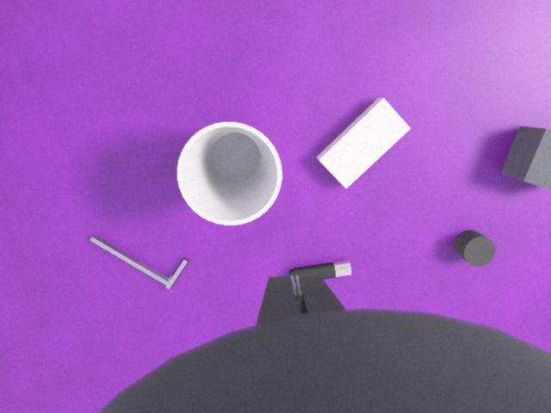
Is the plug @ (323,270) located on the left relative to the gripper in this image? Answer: no
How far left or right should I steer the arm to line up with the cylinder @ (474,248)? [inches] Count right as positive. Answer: 7.1
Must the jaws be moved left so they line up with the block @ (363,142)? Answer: no
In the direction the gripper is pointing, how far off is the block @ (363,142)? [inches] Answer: 10.0
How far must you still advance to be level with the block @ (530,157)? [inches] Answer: 9.5
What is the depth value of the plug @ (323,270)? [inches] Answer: 16.5
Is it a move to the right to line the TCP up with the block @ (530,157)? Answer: yes
